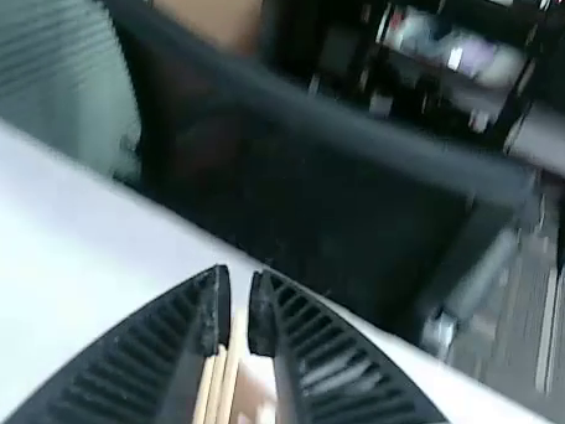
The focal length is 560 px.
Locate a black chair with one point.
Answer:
(268, 148)

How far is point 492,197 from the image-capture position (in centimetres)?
40.2

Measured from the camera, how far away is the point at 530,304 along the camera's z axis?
5.237 feet

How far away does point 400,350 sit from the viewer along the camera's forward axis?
0.48 m

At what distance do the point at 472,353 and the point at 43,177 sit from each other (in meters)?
1.19

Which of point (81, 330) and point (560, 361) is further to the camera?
point (560, 361)

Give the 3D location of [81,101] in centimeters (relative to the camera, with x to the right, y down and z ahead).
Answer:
(-36.6, -20.2, 100.5)

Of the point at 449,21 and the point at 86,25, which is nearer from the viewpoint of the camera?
the point at 86,25

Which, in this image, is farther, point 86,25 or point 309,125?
point 86,25

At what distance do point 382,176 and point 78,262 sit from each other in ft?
0.88

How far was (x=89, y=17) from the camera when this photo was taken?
3.062ft

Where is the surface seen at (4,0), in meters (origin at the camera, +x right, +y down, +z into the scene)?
(-0.399, -0.303, 0.787)

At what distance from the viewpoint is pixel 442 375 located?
1.556 feet

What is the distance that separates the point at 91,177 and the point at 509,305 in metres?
1.33

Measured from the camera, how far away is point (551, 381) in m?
1.42

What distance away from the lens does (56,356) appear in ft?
1.35

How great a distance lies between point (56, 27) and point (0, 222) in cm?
51.3

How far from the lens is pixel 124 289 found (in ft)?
1.53
